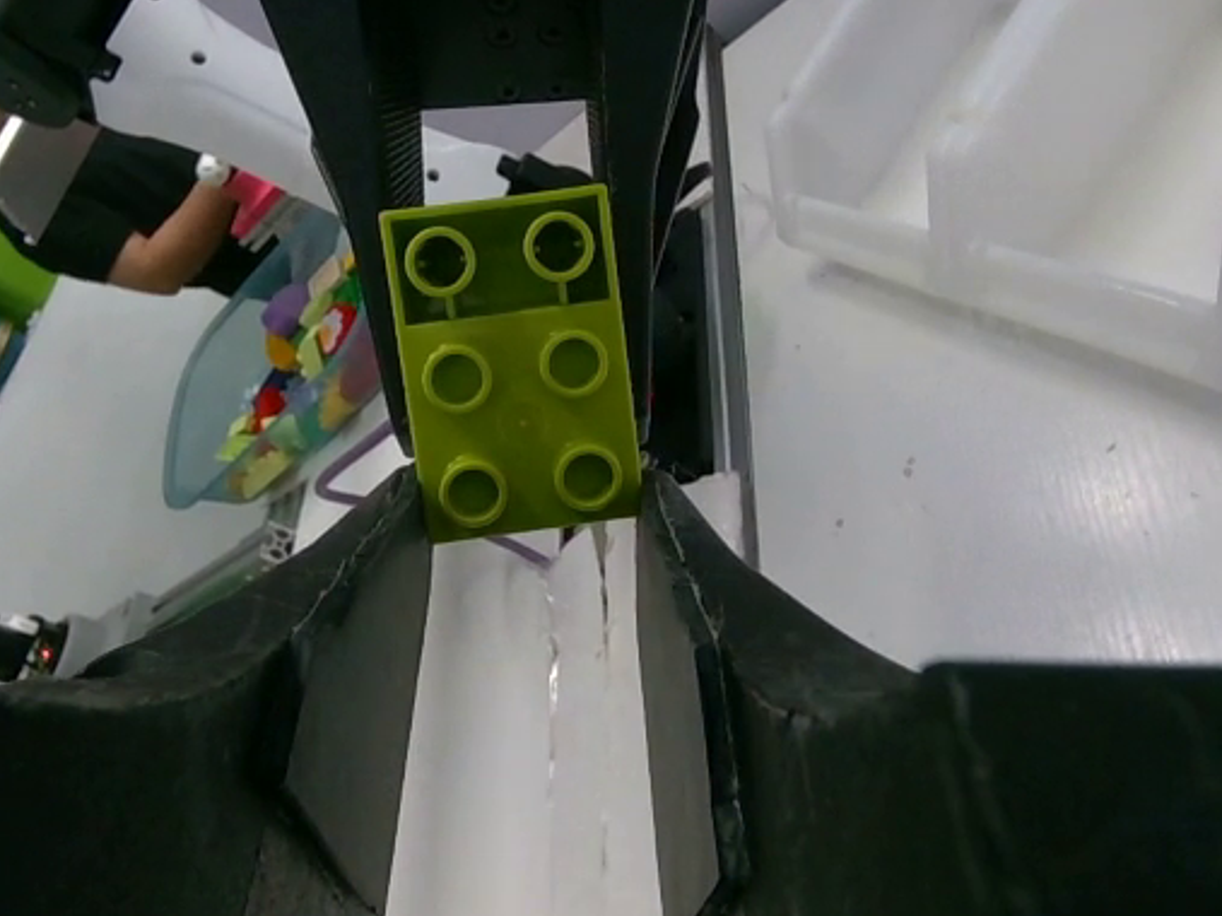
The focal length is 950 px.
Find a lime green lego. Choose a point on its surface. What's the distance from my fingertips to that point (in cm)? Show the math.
Where the fingertips would meet: at (534, 486), depth ~ 14.9 cm
Lime green lego: at (504, 288), depth ~ 12.9 cm
Forward = object depth - fingertip depth = 12.9 - 14.9 = -2.0 cm
Right of the fingertips ~ -0.3 cm
Down from the fingertips ~ -2.9 cm
Total distance = sqrt(forward**2 + right**2 + down**2) = sqrt((-2.0)**2 + (-0.3)**2 + (-2.9)**2) = 3.5 cm
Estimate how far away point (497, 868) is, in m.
0.49
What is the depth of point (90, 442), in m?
1.59
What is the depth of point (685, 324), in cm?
55.6
